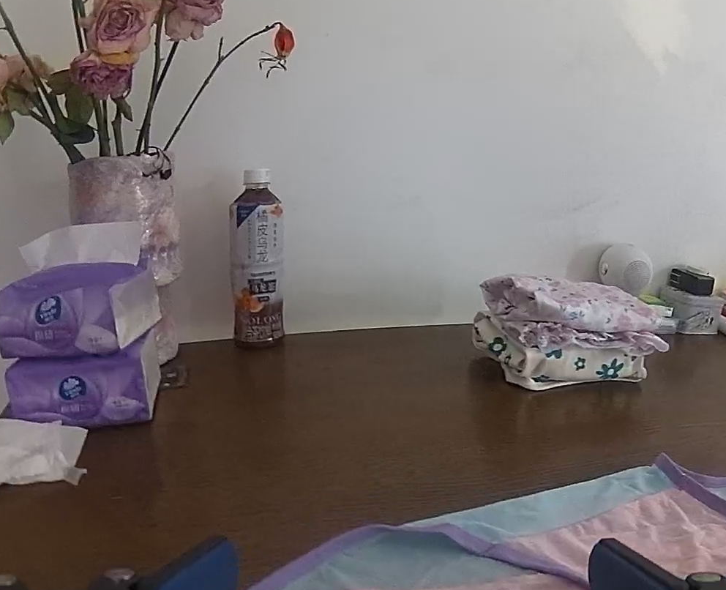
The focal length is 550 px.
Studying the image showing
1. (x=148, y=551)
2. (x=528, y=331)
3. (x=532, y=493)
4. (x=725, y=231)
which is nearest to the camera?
(x=148, y=551)

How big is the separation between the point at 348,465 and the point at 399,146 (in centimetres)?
43.9

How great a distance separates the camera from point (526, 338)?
1.734 feet

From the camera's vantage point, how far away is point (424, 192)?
2.348 ft

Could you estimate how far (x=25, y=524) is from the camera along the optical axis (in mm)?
317

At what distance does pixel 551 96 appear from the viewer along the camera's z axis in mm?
716

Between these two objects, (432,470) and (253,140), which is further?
(253,140)

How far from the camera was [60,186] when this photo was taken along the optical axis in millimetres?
598

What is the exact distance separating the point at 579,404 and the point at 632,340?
3.95 inches

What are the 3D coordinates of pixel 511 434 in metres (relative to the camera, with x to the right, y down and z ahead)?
(0.130, 0.120, 0.453)

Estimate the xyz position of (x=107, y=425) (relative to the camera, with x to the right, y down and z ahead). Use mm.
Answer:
(-234, 107, 446)

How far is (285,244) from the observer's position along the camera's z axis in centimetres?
69.2

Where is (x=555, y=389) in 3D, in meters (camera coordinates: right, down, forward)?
(0.204, 0.097, 0.547)

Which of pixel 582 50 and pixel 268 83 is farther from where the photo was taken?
pixel 582 50

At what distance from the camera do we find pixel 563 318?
0.515 meters

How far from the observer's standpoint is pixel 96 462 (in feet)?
1.307

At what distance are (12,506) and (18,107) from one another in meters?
0.358

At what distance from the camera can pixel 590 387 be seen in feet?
1.818

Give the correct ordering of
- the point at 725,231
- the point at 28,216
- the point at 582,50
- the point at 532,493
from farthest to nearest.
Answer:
the point at 725,231 > the point at 582,50 > the point at 28,216 > the point at 532,493

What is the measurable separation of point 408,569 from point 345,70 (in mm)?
579

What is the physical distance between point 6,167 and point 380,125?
1.594ft

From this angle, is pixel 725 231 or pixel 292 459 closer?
pixel 292 459

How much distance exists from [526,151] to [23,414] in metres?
0.688
